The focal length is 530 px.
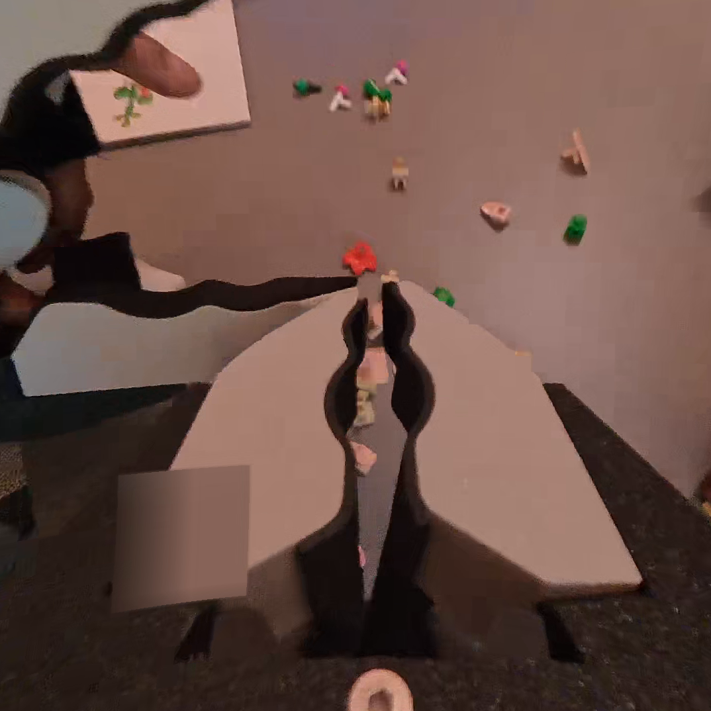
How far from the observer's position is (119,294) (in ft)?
0.471

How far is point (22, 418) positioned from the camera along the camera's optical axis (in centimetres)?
14.8

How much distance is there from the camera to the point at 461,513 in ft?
0.235

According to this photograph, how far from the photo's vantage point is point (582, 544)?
0.067 meters

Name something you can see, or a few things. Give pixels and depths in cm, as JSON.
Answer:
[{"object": "white booklet", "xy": [216, 60], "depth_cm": 31.6}]

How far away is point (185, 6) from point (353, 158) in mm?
166

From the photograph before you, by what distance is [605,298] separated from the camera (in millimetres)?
222

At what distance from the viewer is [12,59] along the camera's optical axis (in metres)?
0.108

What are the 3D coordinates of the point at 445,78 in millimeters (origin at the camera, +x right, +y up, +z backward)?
(54, 161, -300)

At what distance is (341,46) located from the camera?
0.320 meters

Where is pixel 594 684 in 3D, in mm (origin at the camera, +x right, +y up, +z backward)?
(23, -31, -51)

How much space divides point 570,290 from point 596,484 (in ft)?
0.553

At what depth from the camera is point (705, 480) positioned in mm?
175

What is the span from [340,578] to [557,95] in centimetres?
29.8
